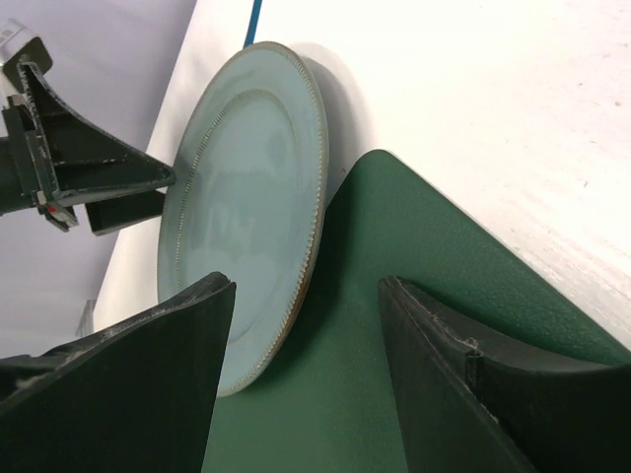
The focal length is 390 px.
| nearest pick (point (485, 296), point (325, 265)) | point (485, 296) |
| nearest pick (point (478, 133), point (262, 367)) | point (478, 133) |
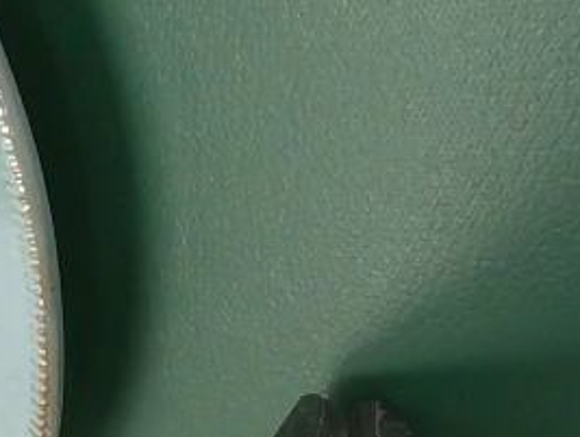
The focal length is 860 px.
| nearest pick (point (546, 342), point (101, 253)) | point (546, 342) |
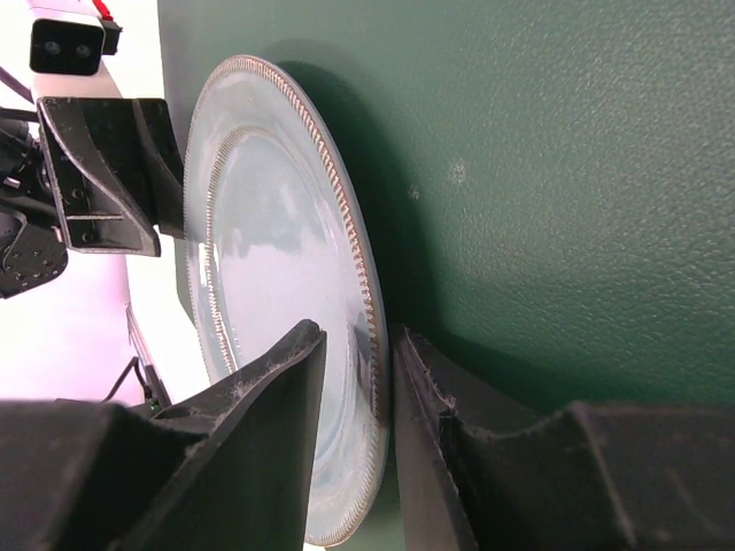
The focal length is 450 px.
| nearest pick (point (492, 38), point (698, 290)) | point (698, 290) |
